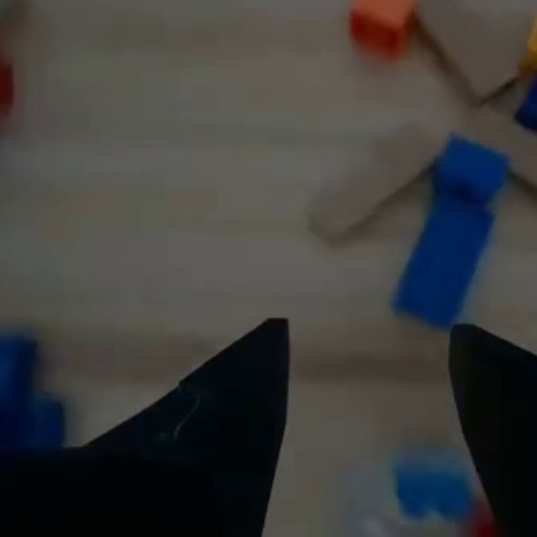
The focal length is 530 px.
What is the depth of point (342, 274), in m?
0.290
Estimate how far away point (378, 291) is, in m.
0.286
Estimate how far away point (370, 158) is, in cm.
29.9
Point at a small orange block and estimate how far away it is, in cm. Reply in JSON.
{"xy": [382, 4], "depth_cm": 28.2}
